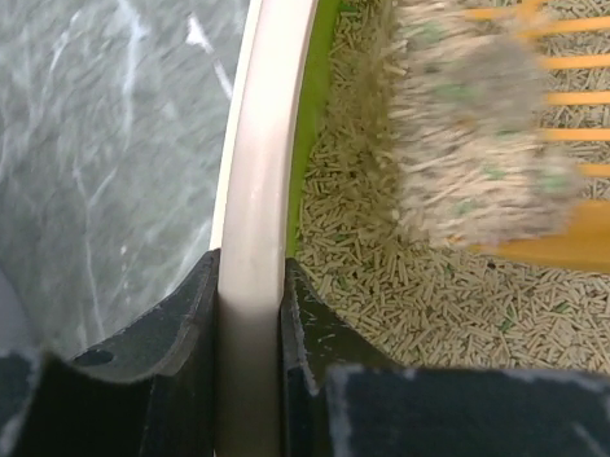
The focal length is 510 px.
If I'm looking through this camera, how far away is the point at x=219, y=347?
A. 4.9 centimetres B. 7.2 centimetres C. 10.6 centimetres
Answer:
C
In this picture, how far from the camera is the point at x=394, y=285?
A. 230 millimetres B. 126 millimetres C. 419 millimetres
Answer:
A
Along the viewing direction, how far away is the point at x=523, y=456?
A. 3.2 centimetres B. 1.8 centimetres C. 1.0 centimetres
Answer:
A
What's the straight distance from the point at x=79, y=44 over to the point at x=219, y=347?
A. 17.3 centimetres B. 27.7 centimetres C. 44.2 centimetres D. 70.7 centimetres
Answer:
B
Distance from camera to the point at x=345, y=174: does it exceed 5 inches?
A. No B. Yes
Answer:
B
